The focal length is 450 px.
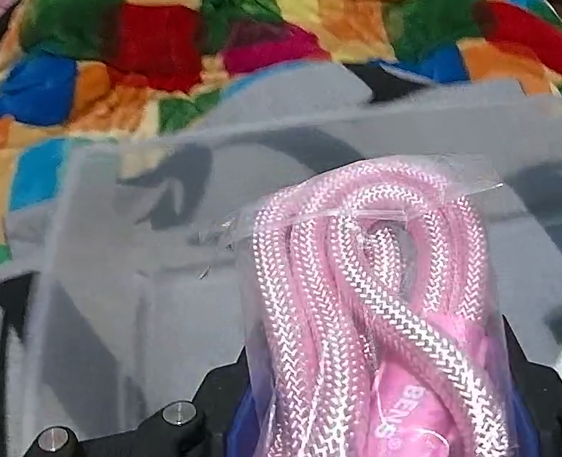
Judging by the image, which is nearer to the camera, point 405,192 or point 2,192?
point 405,192

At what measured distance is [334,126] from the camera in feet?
0.519

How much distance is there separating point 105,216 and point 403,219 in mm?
116

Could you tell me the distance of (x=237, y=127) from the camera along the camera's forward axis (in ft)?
0.516

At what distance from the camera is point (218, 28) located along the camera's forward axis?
571mm

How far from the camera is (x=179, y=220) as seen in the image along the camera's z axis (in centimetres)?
18.6

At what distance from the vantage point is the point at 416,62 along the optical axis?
0.556 metres

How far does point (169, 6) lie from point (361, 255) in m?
0.542

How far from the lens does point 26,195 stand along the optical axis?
399mm

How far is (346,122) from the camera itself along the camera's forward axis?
15.8cm

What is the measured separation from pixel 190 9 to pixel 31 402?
1.842ft

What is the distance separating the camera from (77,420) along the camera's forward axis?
0.114 meters

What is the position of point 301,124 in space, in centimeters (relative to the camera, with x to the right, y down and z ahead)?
(0.6, -3.7, 15.6)

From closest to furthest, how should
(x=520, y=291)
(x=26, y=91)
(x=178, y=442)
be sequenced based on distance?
(x=178, y=442)
(x=520, y=291)
(x=26, y=91)

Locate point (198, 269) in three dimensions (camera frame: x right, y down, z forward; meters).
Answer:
(-0.039, 0.019, 0.209)

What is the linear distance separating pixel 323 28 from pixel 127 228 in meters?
0.532

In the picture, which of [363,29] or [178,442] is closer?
[178,442]

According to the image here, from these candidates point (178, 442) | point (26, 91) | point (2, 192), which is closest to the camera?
point (178, 442)

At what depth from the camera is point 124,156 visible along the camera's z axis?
0.516 feet

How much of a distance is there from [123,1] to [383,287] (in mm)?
553

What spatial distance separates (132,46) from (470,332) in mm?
549

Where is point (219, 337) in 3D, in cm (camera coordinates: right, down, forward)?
(-2.7, 4.6, 18.7)

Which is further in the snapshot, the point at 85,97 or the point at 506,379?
the point at 85,97
